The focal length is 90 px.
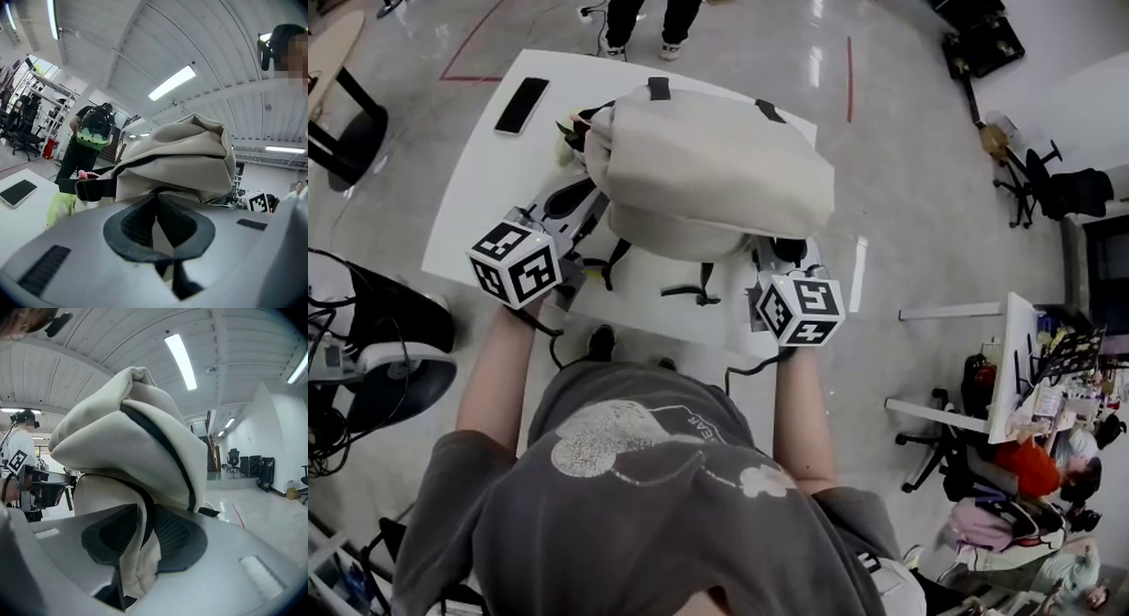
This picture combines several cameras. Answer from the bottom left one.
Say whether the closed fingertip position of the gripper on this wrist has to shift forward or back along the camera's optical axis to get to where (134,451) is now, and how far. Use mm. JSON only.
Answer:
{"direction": "back", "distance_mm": 29}

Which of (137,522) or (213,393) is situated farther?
(213,393)

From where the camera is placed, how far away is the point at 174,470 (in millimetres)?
82

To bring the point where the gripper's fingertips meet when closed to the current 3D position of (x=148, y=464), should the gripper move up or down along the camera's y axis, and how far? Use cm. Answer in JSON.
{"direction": "up", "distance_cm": 5.0}

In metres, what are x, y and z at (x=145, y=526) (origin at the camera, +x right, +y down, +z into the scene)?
(-0.009, 0.077, 0.095)

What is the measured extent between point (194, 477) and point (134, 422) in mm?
71

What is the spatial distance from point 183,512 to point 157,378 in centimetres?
247.1

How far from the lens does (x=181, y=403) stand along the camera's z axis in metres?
2.645

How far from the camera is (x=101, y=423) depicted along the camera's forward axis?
0.223 ft

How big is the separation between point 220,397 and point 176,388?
131.7 centimetres

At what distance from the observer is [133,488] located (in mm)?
109

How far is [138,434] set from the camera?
6.8cm

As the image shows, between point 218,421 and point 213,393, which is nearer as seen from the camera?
point 213,393

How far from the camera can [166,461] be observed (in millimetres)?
78

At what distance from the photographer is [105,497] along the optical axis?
118mm

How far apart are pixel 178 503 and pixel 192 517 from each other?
0.035 metres

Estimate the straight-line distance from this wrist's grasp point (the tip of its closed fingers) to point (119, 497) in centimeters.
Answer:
3.1

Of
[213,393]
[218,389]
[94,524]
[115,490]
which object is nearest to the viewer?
[94,524]

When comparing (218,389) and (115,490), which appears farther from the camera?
(218,389)

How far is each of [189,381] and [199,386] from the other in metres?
0.906

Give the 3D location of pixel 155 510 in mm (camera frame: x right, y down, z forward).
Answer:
(2, 57, 99)

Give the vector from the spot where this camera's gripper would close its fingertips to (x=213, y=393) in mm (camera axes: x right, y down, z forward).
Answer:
(1840, -2065, 1961)

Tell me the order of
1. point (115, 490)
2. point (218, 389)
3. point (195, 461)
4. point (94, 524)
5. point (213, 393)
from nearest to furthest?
point (94, 524) < point (195, 461) < point (115, 490) < point (218, 389) < point (213, 393)

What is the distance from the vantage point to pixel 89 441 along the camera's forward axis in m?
0.078

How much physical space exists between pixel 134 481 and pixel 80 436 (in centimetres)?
8.3

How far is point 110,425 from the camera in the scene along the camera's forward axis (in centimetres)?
6.6

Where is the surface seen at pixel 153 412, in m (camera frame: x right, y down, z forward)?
(0.000, -0.038, 0.065)
